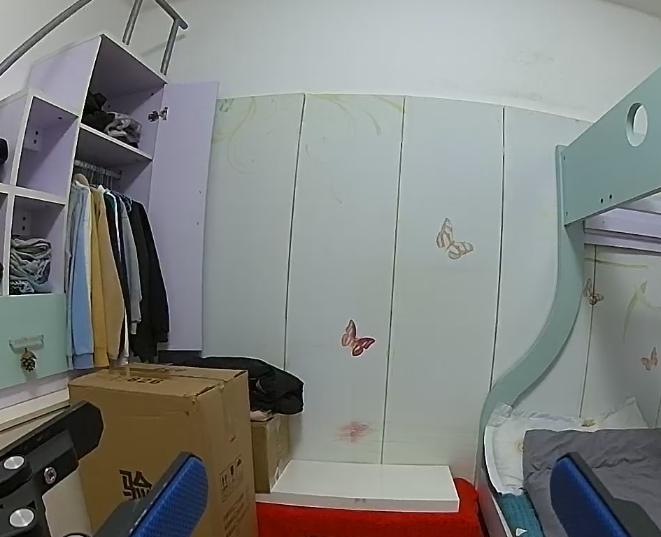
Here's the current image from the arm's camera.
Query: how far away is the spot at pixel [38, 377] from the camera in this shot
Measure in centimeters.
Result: 99.9 cm
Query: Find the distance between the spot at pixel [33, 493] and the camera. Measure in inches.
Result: 3.4 in
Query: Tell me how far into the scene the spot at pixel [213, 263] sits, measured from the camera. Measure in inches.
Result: 66.1 in
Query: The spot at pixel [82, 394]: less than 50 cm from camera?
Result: no
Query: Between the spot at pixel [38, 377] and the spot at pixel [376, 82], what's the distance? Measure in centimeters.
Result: 157.6 cm
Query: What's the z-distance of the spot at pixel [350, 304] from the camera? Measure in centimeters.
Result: 159.4 cm
